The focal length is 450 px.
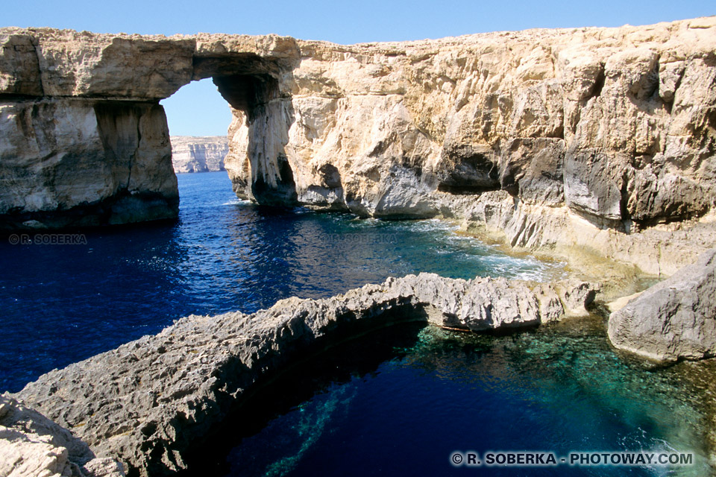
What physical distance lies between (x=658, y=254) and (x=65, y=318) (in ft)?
94.6

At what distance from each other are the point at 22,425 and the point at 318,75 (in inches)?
1465

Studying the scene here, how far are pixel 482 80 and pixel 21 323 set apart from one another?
30.5m

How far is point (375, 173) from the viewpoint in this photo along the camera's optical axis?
125 ft

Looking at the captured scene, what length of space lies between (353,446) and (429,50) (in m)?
31.5

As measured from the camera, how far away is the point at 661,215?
74.2 feet

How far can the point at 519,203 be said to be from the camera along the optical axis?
30.0 m

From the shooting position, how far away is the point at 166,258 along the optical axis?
30.7 meters

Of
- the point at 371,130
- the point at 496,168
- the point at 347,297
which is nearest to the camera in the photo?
the point at 347,297

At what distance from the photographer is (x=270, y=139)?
47031 millimetres

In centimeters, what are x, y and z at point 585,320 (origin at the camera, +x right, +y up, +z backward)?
(957, -343, -1891)

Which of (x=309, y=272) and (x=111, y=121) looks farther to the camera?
(x=111, y=121)

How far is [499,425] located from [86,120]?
3948cm

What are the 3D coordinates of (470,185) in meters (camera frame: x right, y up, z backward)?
(8.70, 4.11, -34.66)

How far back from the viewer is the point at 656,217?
22.8 meters

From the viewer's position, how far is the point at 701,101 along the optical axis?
68.7ft

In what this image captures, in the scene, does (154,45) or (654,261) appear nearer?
(654,261)

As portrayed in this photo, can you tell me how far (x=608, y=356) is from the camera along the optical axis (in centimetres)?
1642

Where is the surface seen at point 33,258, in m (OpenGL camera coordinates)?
(-22.50, -1.37, -31.19)

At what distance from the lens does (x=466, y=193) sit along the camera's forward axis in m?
35.5

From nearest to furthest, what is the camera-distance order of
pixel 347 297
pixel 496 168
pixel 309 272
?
1. pixel 347 297
2. pixel 309 272
3. pixel 496 168

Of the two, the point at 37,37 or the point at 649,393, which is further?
the point at 37,37

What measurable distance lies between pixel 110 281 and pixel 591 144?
92.6ft
